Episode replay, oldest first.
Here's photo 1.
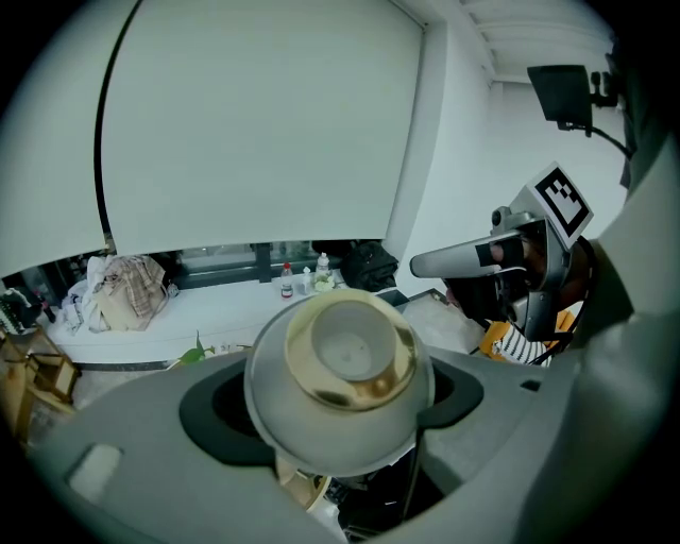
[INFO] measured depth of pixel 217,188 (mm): 566
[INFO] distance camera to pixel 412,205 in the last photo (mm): 1024
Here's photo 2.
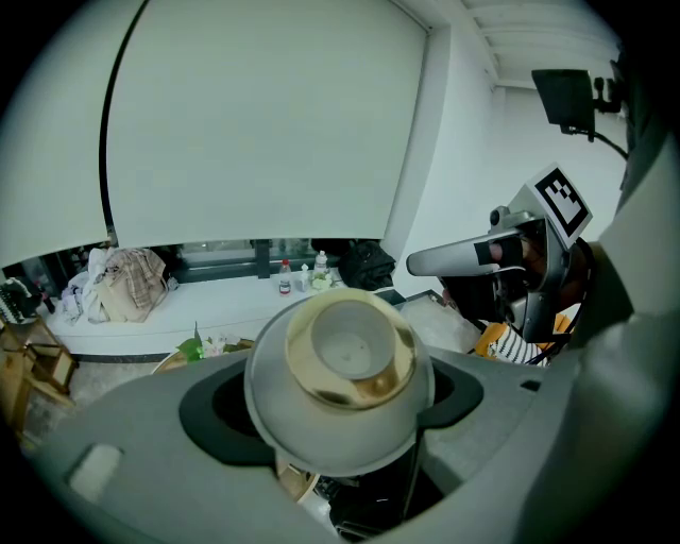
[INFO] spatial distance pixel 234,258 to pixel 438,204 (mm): 1565
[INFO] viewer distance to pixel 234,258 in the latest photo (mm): 1021
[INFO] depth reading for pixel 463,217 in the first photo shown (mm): 1383
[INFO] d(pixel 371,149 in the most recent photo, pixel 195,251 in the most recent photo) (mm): 1353
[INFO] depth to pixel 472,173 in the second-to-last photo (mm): 1120
